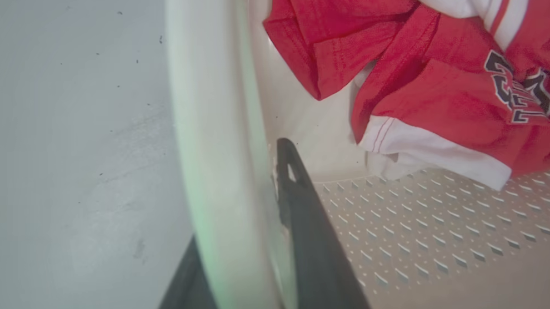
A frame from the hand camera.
How far into the scene is pixel <417, 251>, counting from the camera?
(A) 36.9 cm
(B) 78.1 cm
(C) 8.2 cm
(D) 17.4 cm
-> D
How far is pixel <58, 182> beyond pixel <393, 248> as seen from the camera?
(A) 4.8 cm
(B) 10.1 cm
(C) 2.2 cm
-> A
Which has the larger distance to the camera, pixel <290, 70> or pixel <383, 23>?
(A) pixel <383, 23>
(B) pixel <290, 70>
-> B
what depth is pixel <418, 89> at
(A) 3.7 cm
(B) 8.0 cm
(C) 1.7 cm
(D) 17.6 cm
-> D
